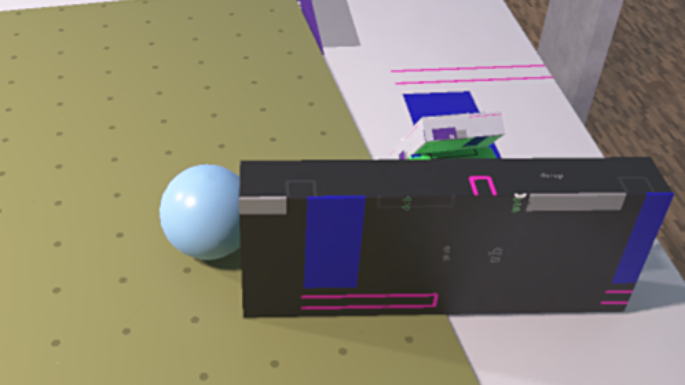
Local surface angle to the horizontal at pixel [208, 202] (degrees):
36
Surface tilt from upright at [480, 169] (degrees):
90
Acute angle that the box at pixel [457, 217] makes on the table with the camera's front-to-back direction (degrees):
82
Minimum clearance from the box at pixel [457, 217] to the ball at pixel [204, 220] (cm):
0.7
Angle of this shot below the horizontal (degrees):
42
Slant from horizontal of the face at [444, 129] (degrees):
37
